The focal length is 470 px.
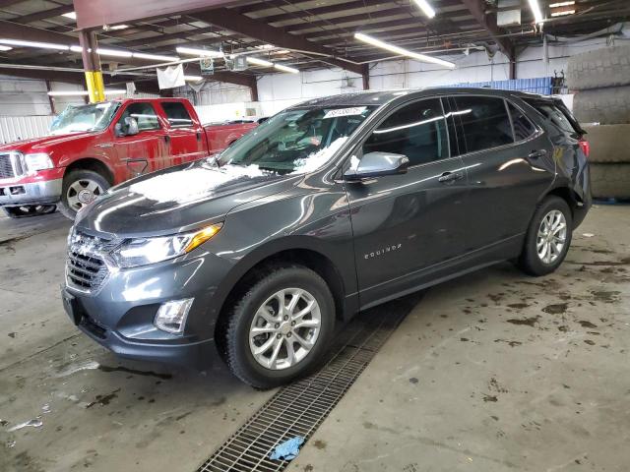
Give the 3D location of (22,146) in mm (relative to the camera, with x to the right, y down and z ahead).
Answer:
(-3952, -1216, 6340)

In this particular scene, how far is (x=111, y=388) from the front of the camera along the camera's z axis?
2748mm

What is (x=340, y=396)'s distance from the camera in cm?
256

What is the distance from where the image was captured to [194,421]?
2422 mm

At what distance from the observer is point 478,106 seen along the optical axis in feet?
11.5

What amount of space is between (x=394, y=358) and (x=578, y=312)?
1.54m

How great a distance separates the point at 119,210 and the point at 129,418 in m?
1.11

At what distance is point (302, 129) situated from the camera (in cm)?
332

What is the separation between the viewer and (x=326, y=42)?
1777 centimetres

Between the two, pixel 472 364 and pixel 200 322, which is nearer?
pixel 200 322

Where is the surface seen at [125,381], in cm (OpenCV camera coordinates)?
(-114, 87, 282)

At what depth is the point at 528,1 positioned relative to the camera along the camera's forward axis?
37.3 feet

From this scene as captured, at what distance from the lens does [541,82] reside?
18.2m

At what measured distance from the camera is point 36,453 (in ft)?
7.34

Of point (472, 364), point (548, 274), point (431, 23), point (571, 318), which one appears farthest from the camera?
point (431, 23)

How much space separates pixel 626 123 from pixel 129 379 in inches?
286

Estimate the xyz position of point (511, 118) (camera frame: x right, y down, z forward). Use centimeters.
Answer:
(156, -93, 372)

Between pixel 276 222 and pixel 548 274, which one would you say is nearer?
pixel 276 222

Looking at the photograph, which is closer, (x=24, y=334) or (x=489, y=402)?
(x=489, y=402)

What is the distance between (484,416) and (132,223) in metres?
2.02

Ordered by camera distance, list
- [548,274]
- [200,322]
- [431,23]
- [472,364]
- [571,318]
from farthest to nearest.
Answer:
1. [431,23]
2. [548,274]
3. [571,318]
4. [472,364]
5. [200,322]

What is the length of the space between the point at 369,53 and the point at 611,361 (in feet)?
68.5

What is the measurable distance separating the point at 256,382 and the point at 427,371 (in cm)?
100
